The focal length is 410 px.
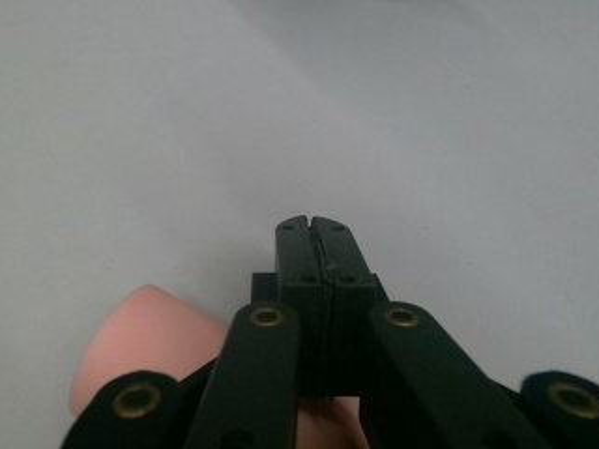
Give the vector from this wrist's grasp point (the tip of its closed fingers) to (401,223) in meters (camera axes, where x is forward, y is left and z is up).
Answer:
(0.020, -0.031, 0.007)

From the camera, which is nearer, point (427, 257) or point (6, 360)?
point (6, 360)

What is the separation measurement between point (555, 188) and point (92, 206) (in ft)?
0.510

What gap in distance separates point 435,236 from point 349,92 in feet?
0.209

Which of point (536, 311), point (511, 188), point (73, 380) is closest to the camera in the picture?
point (73, 380)

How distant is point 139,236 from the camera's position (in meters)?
0.117

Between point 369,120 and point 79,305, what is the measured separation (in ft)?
0.371

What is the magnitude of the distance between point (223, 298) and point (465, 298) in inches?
2.80

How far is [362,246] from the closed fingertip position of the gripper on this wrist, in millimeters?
22

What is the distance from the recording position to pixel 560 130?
0.534ft

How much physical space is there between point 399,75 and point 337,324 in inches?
4.82

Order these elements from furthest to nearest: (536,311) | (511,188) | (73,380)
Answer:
(511,188) → (536,311) → (73,380)

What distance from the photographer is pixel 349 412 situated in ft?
0.273

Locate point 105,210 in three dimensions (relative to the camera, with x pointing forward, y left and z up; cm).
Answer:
(11.9, 5.8, 0.4)

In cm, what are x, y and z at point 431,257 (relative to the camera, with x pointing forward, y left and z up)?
(12.9, -4.1, -1.0)

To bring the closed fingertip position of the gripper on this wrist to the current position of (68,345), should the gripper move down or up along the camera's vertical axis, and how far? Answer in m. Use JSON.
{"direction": "down", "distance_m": 0.025}

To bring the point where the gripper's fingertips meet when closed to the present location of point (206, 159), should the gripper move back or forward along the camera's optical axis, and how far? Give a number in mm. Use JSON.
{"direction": "forward", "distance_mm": 20}

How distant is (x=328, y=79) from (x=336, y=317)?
110 mm

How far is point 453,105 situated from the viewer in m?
0.161

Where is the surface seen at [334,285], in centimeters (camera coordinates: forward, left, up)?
(7.5, -0.6, -1.1)

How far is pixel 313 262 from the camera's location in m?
0.081

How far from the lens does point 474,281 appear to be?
0.417 feet

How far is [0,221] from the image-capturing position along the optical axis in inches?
4.42

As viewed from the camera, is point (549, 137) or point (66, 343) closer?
point (66, 343)

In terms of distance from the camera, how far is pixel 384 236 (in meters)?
0.129

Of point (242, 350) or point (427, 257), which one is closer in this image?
point (242, 350)

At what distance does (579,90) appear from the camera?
0.575 feet
